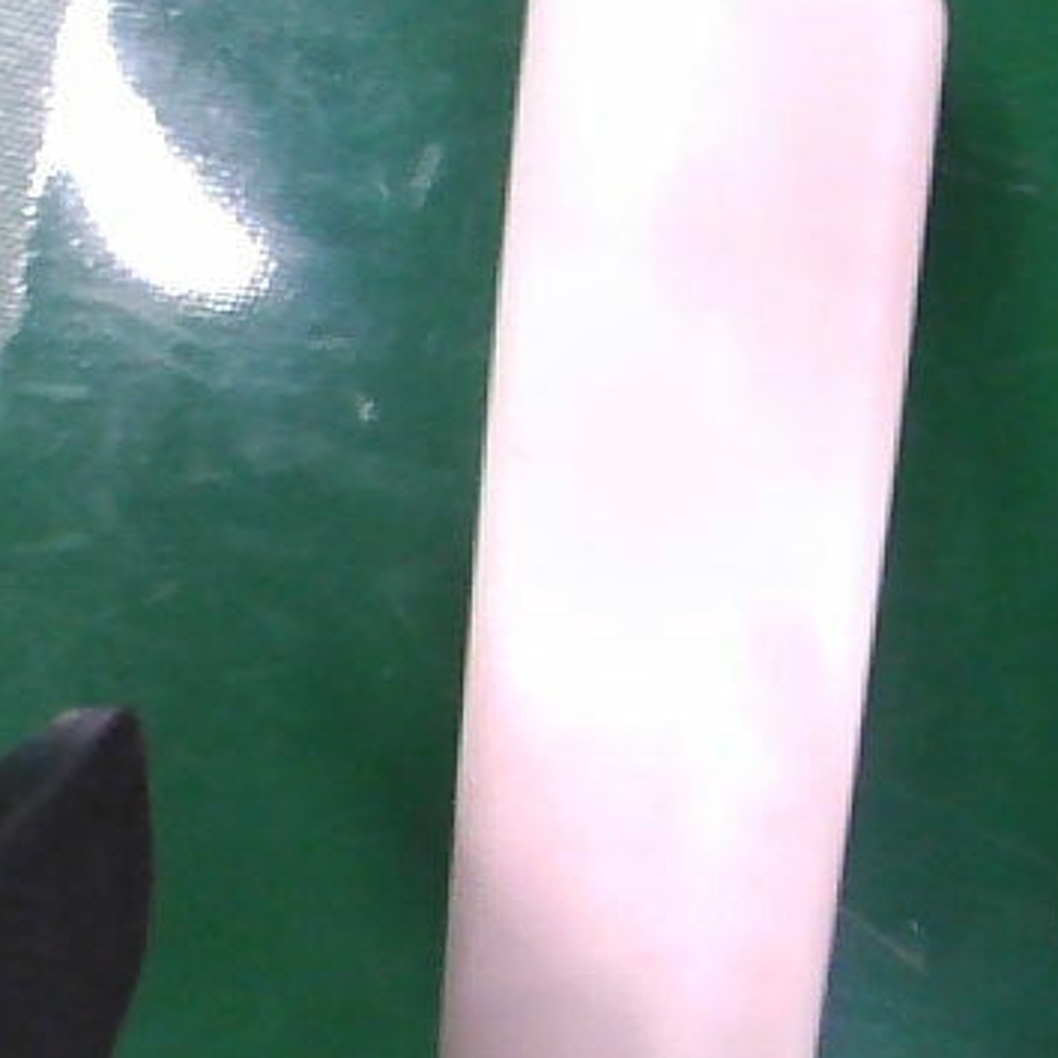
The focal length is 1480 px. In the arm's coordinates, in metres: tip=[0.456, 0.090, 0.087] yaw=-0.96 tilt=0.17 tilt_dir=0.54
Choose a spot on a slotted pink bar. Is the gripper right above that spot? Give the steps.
Slotted pink bar: at (733, 52)
Where the gripper would land: (613, 718)
Gap right in the image ≈ 0.009 m
Gap up in the image ≈ 0.062 m
Image right, in the arm's axes = (cos(yaw), sin(yaw)) = (cos(-0.96), sin(-0.96)) = (0.574, -0.819)
Image up, in the arm's axes = (-sin(yaw), cos(yaw)) = (0.819, 0.574)
Move = gap right × image right + gap up × image up = 0.009 × (0.574, -0.819) + 0.062 × (0.819, 0.574) = (0.056, 0.028) m
Goal = tip + move = (0.456, 0.090) + (0.056, 0.028) = (0.512, 0.118) m
Length of the move = √(0.056² + 0.028²) = 0.063 m
Lined up (within 0.02 m)? 0.063 ≥ 0.02, so no
